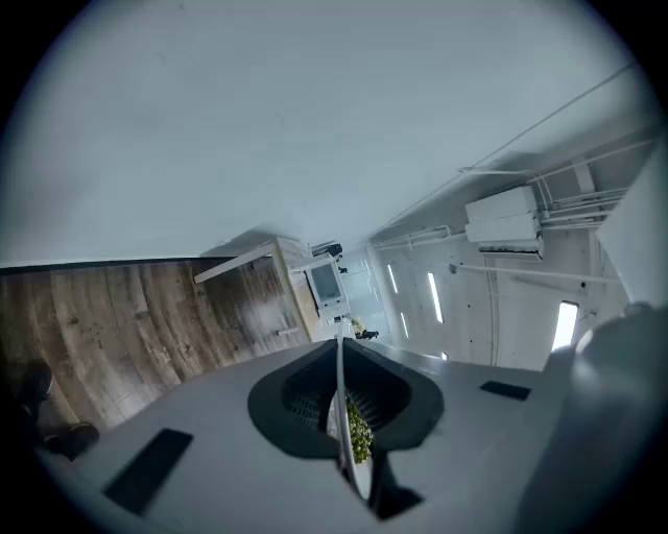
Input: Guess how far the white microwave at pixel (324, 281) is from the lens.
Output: 1.21 metres
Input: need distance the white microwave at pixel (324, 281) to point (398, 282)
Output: 5.02 metres
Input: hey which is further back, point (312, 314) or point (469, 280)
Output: point (469, 280)
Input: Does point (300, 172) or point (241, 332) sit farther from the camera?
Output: point (241, 332)
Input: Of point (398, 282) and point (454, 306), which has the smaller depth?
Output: point (454, 306)
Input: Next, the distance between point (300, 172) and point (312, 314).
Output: 0.86 metres
